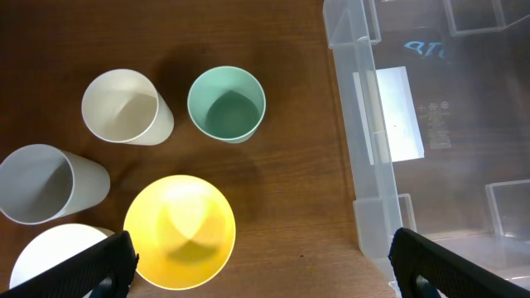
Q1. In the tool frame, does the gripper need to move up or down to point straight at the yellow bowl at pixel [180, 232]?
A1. down

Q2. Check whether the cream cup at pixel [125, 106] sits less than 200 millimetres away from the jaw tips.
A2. no

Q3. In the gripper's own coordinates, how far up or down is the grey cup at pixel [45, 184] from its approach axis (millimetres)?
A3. down by 99

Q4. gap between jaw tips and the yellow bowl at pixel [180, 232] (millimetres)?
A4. 265

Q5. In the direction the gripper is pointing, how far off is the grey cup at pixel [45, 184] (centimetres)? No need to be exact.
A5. 19

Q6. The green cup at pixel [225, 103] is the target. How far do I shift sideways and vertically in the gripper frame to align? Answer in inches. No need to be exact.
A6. left by 2, then down by 1

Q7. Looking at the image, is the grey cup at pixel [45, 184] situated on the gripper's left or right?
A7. left

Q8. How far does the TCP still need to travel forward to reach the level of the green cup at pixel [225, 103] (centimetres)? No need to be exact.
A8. 27

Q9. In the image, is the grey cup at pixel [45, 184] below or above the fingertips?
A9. above

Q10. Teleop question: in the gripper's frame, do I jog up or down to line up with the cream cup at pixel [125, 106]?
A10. down

